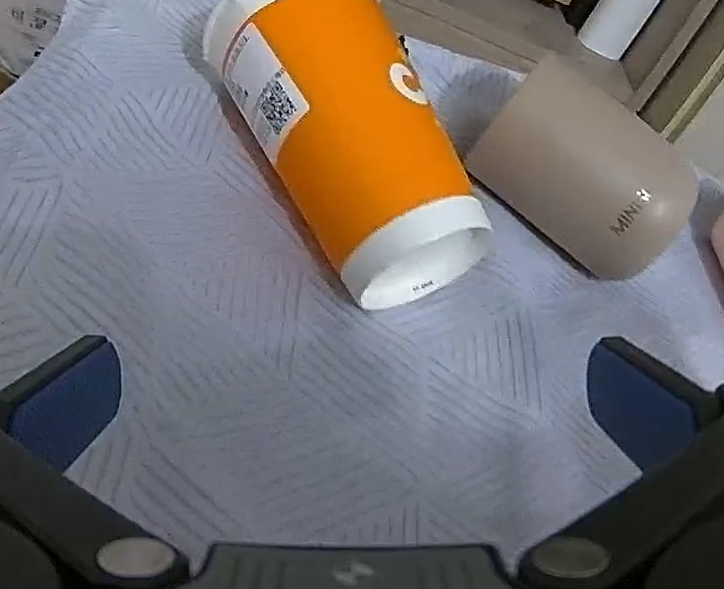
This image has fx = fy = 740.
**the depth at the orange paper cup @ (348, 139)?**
About 27.1 cm.

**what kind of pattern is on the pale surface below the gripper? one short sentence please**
it has patches of parallel lines running in different directions.

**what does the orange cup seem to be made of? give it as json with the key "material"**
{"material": "paper"}

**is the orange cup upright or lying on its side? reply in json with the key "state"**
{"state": "lying on its side"}

